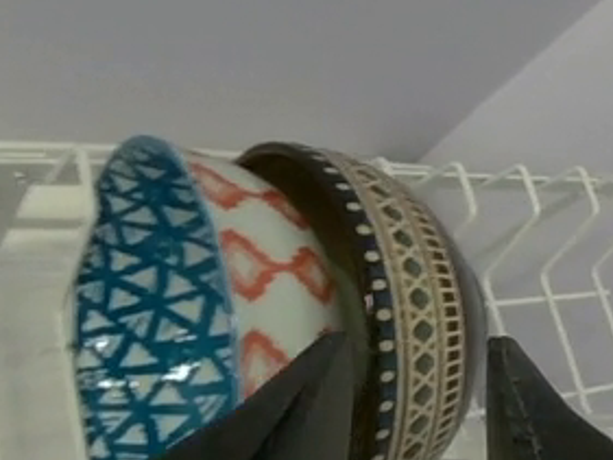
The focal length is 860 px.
### How far into the scene is the brown patterned bowl at (409,297), counting from the camera?
21.6 centimeters

### More than 83 centimeters between the camera and the point at (214,114)? Write 1 for yes and 0 for no.
0

### Along the viewing direction, how far away is the point at (193,184)?
22.2 centimeters

### Along the viewing direction, how far away is the point at (520,267)?
62.1 centimeters

### Does the point at (282,190) appear deeper in the image than the point at (574,83)? Write 1 for yes and 0 for no.
0

### From the camera's point of view, is the point at (241,94) or the point at (116,456) farther away?
the point at (241,94)

